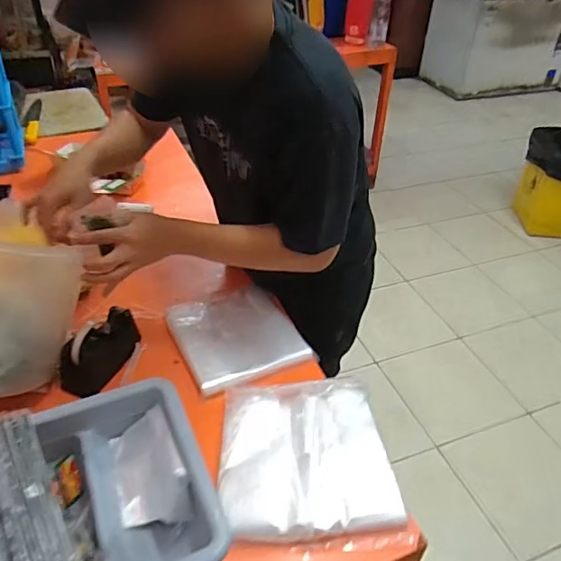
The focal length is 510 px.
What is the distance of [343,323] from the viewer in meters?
1.092

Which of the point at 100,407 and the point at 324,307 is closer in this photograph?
the point at 100,407

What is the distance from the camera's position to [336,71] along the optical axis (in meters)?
0.727

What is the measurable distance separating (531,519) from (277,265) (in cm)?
144.4

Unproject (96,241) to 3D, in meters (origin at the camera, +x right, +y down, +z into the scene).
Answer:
(-0.277, -0.059, 0.772)

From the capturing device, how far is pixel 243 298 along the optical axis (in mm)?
1068

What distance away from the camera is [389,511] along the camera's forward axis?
2.295 feet

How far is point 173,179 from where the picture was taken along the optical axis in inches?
56.77

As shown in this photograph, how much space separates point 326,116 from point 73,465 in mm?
608

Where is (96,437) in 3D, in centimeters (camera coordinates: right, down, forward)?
(-26.5, 22.6, 73.8)

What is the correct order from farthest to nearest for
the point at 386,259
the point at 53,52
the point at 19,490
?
1. the point at 386,259
2. the point at 53,52
3. the point at 19,490

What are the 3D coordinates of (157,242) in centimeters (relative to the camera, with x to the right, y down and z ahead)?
(-18.4, -5.7, 76.8)

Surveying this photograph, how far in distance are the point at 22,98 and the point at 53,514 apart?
149.5 cm

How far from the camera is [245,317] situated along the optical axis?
39.51 inches

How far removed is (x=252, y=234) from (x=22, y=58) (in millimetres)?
1743

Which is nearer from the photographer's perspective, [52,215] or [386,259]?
[52,215]

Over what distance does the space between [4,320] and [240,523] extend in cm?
46.4

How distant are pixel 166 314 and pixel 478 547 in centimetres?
132.7

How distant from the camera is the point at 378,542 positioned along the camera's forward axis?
0.687 m

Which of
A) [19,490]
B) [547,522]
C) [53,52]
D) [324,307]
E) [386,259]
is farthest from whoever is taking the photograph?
[386,259]

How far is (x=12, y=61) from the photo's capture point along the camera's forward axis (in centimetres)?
199.2

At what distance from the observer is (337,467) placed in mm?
739

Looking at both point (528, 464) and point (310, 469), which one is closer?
point (310, 469)
